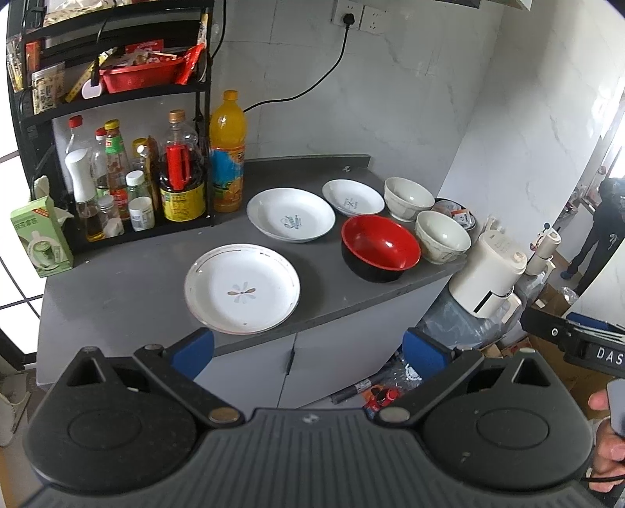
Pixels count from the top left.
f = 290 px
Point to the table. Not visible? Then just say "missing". <117, 288>
